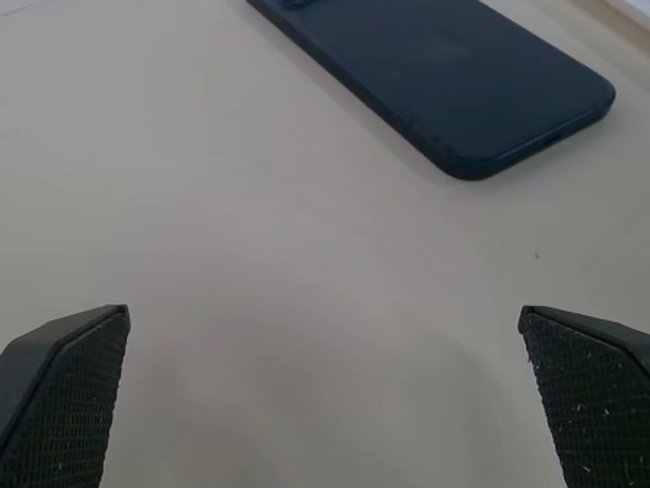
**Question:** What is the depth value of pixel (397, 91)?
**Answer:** It's about 21.3 centimetres away.

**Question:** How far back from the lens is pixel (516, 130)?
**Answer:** Looks like 20.2 centimetres.

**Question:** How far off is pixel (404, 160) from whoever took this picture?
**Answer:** It's roughly 19.8 centimetres from the lens.

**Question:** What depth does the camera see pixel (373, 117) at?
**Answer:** Pixel (373, 117) sits about 21.2 centimetres away.

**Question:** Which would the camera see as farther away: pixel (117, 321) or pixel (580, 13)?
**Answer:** Farther: pixel (580, 13)

